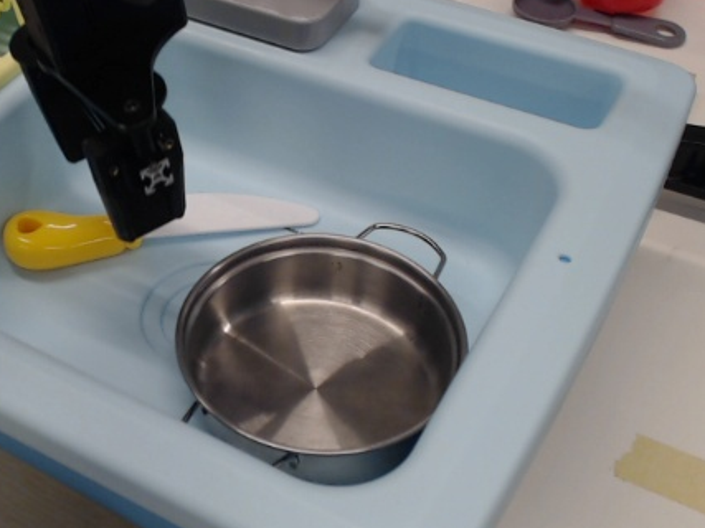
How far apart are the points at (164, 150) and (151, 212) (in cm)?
4.2
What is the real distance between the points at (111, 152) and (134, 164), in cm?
0.8
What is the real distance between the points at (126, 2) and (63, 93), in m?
0.070
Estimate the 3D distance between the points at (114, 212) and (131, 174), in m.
0.019
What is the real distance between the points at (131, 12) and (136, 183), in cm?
5.4
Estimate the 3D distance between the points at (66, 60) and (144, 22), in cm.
2.8
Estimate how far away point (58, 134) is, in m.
0.382
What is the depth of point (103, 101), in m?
0.303
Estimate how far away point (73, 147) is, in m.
0.390
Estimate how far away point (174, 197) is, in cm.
34.9
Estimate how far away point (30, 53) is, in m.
0.356
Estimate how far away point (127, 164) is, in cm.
31.7
